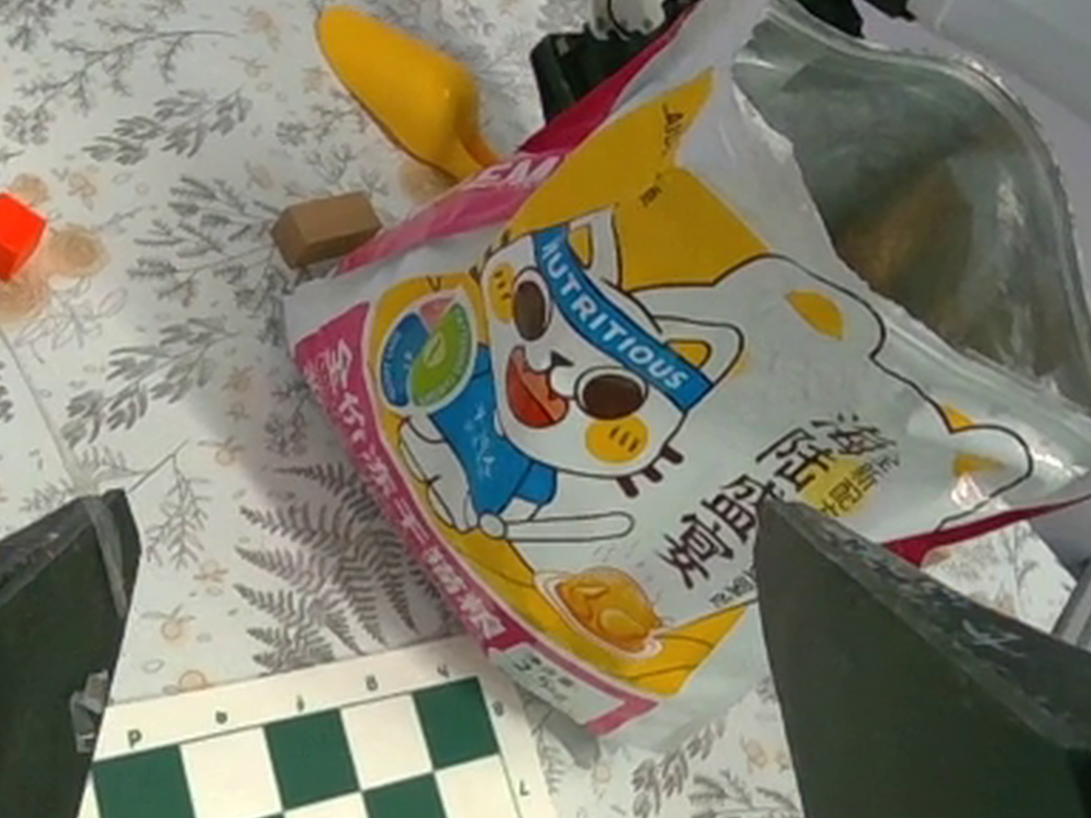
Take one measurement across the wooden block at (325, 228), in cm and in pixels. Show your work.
Actual size ~ 5.8 cm
Opposite edges: (275, 243), (377, 214)
Apparent size = sqrt((377 - 275)**2 + (243 - 214)**2) = 106 px
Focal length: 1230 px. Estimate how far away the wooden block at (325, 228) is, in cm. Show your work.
Distance = focal length * actual size / apparent size = 1230 * 5.8 / 106 = 67.3 cm
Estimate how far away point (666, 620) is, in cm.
48.4
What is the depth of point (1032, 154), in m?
0.47
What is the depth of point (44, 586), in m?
0.12
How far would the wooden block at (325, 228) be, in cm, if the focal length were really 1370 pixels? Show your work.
Distance = focal length * actual size / apparent size = 1370 * 5.8 / 106 = 75.0 cm
